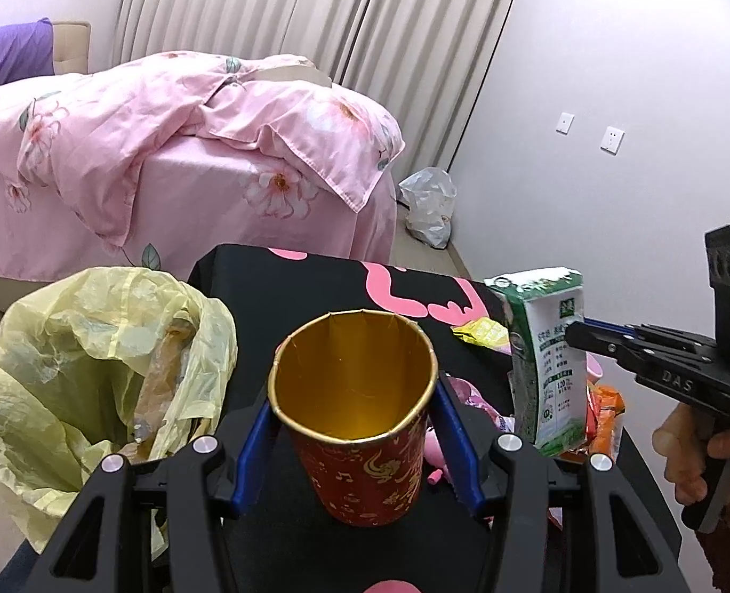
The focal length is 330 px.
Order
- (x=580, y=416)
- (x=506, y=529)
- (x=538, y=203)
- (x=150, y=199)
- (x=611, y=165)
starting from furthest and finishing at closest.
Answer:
(x=538, y=203) > (x=611, y=165) > (x=150, y=199) > (x=580, y=416) > (x=506, y=529)

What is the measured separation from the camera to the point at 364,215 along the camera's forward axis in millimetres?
487

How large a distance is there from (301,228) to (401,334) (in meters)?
0.380

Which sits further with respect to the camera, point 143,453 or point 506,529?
point 143,453

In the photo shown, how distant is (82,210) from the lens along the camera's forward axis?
343 mm

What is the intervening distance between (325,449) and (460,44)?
242.4cm

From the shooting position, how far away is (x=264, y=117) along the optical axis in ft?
1.350

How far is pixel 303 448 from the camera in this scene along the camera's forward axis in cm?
9.8

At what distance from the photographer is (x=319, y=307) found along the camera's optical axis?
329mm

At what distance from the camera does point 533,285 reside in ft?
0.660

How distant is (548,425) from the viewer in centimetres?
20.6

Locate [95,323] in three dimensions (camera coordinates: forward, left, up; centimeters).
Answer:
(22.1, 24.4, -2.3)

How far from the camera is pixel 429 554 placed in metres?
0.164

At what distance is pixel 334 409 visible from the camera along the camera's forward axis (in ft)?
0.491

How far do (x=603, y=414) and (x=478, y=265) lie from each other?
1388 millimetres

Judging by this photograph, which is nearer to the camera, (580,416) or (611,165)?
(580,416)

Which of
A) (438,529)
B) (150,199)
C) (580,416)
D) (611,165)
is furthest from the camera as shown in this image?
(611,165)

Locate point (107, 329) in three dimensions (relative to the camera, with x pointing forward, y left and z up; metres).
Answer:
(0.225, 0.230, -0.029)

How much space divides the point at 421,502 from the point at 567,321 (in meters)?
0.164

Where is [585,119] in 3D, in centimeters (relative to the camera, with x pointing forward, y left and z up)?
(88.6, -83.5, 66.8)

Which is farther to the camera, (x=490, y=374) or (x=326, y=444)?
(x=490, y=374)

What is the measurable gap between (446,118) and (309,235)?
1.987 metres

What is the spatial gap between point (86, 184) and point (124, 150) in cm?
7.5
